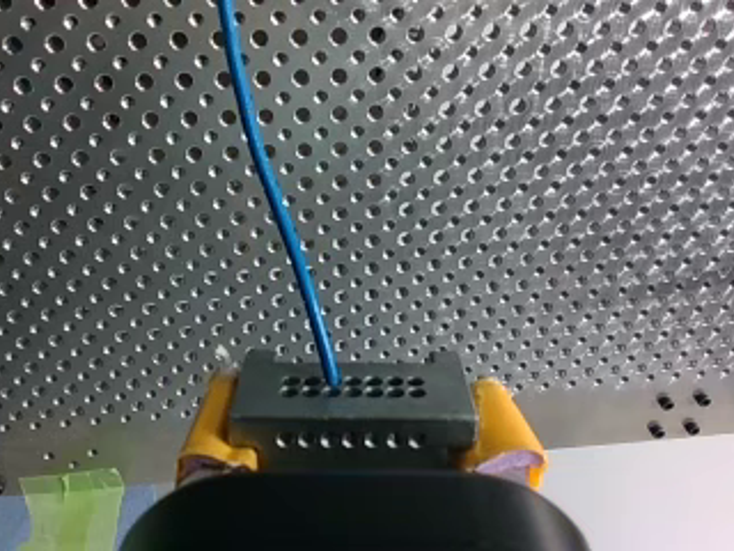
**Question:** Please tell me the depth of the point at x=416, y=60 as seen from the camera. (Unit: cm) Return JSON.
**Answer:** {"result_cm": 37.0}

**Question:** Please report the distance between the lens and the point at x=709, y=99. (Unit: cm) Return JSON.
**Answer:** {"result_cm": 40.6}

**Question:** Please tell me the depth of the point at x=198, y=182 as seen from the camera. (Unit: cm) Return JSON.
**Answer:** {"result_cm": 39.3}

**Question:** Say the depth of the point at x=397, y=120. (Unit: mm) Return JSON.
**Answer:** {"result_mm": 386}

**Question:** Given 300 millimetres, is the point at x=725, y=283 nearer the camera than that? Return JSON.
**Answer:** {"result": false}

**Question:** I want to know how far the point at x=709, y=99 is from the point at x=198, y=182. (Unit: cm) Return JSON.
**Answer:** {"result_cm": 29.7}

